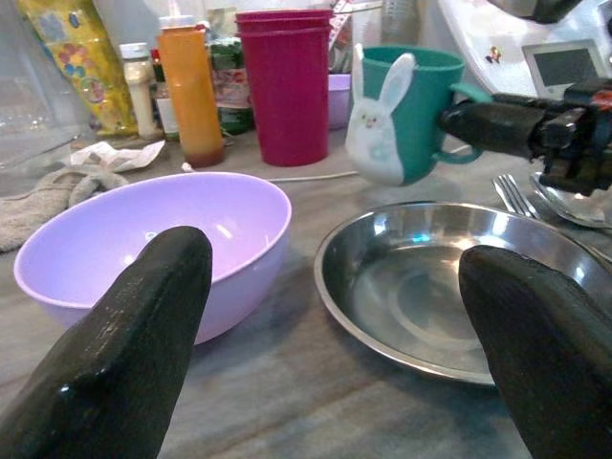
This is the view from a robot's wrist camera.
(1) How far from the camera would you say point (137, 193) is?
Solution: Depth: 26.0 cm.
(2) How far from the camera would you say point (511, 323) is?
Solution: Depth: 7.7 cm.
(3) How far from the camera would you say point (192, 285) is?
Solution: Depth: 8.5 cm.
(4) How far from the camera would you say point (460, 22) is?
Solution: Depth: 53.3 cm.
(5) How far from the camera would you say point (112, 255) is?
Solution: Depth: 23.7 cm.
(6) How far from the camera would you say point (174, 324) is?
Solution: Depth: 7.4 cm.
